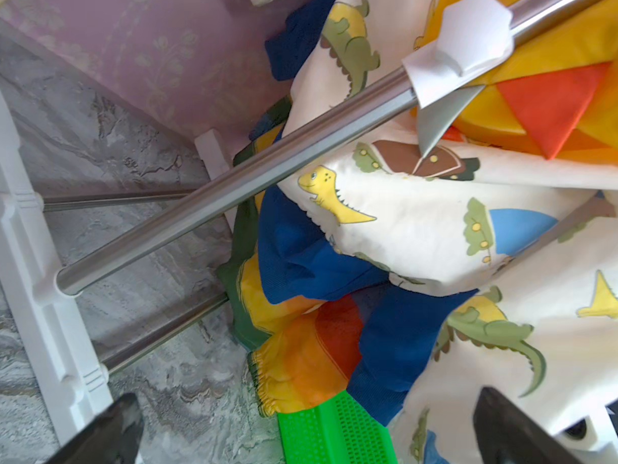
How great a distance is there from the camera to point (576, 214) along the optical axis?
0.693 feet

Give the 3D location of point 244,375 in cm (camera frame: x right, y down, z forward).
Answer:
(-9.9, 20.3, 53.5)

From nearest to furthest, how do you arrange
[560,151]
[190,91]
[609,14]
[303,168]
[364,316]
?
1. [609,14]
2. [560,151]
3. [303,168]
4. [364,316]
5. [190,91]

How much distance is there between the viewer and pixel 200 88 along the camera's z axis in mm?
555

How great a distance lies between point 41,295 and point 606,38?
0.399m

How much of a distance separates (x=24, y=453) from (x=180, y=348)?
0.181 m

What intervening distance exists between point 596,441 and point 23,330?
440 mm

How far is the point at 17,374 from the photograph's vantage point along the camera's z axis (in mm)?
288

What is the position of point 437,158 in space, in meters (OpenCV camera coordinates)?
(0.075, -0.041, 0.198)

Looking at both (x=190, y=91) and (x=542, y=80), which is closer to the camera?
(x=542, y=80)

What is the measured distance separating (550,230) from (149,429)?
1.344 feet

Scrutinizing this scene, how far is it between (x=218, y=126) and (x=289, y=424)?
49.8cm

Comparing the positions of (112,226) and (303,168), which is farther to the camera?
(112,226)

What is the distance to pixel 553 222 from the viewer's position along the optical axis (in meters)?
0.215

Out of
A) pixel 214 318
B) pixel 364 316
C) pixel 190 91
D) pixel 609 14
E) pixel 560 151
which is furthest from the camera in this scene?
pixel 190 91

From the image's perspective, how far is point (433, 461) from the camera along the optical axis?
249mm

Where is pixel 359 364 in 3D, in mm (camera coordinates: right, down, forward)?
(55, 135, 383)

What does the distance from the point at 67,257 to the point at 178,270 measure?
0.151 m

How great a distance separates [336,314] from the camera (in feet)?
1.386

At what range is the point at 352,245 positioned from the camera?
245 millimetres

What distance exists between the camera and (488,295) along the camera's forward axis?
0.232 meters

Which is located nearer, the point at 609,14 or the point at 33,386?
the point at 609,14

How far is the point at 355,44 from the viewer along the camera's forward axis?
0.239m
